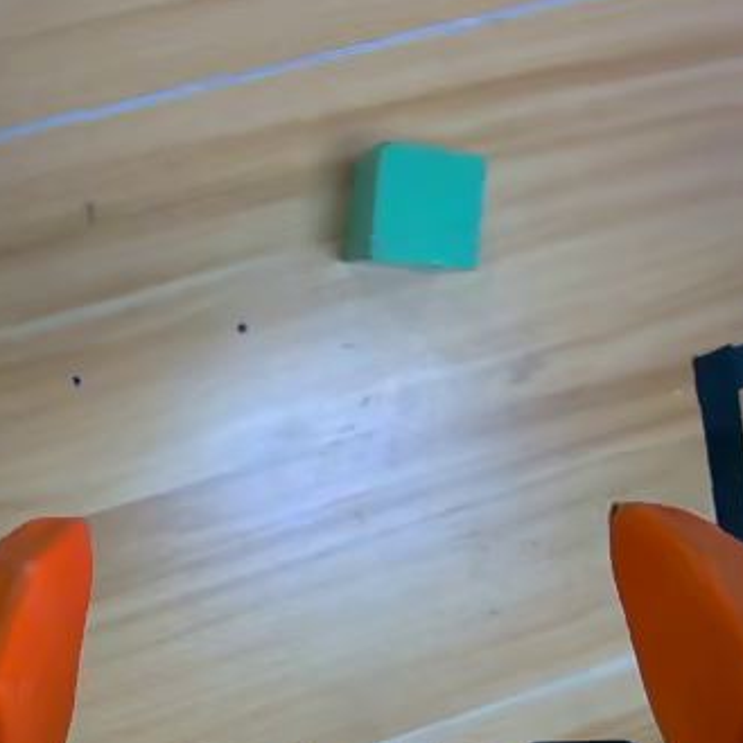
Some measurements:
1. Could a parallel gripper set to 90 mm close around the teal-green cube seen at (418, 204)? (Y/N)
Y
